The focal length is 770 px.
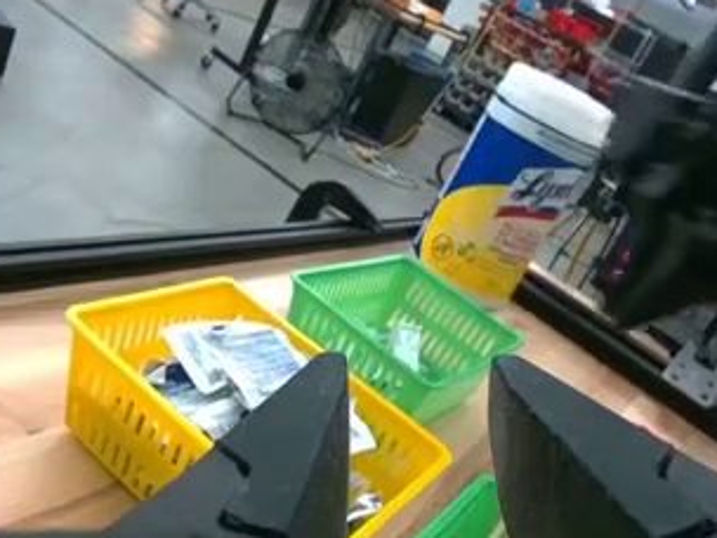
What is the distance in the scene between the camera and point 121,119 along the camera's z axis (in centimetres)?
302.9

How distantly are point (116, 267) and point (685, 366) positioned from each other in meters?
0.605

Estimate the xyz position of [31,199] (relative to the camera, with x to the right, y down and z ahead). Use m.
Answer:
(-0.968, -0.207, 2.244)

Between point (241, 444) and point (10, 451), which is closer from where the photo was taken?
point (241, 444)

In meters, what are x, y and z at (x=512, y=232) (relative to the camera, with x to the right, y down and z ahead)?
(0.144, -0.035, 0.716)

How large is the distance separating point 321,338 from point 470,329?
0.152 m

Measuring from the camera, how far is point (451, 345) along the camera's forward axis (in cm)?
58.3

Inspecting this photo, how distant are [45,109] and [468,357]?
2.656 m

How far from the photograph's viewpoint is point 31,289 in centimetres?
45.4

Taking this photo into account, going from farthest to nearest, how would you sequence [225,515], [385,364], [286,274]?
[286,274]
[385,364]
[225,515]

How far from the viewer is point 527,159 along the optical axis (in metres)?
0.682

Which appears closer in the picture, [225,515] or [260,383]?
[225,515]

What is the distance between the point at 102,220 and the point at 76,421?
81.11 inches

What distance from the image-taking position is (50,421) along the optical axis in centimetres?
36.5

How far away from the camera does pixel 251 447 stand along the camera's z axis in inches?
2.98

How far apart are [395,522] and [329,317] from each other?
4.90 inches

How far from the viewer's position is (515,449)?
0.092 meters

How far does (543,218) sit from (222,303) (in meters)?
0.387

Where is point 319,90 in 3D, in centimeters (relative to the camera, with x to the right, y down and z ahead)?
(-20.3, -92.2, 393.4)

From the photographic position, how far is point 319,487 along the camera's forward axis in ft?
0.252

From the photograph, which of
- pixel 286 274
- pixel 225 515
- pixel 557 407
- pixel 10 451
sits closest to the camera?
pixel 225 515

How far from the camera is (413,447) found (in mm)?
389
